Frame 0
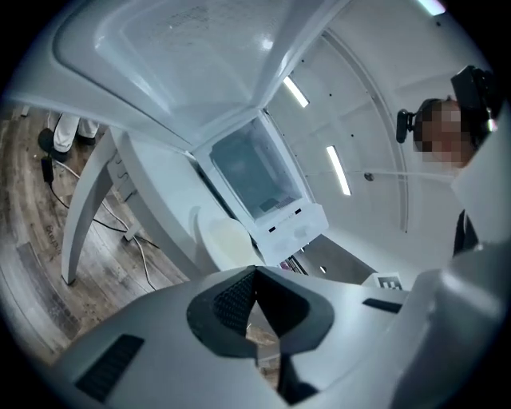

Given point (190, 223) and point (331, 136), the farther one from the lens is point (331, 136).
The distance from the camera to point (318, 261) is 4.11 m.
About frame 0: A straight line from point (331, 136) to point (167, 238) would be 3.62 m long.
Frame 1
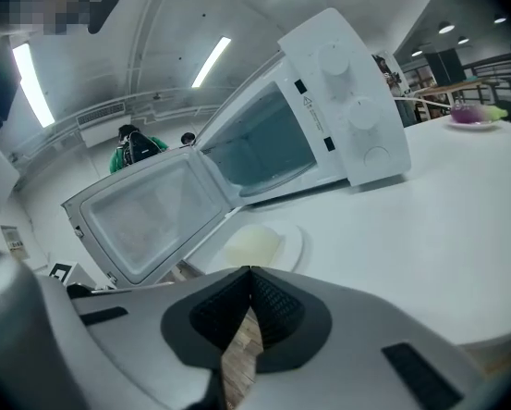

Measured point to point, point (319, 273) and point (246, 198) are 0.28 m apart.
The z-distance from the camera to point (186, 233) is 0.32 m.
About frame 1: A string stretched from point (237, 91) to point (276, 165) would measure 0.35 m.
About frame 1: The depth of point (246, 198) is 0.38 m.
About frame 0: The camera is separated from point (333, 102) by 1.89 m.
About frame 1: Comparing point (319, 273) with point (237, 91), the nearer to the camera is point (319, 273).
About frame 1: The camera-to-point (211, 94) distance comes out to 3.12 m.
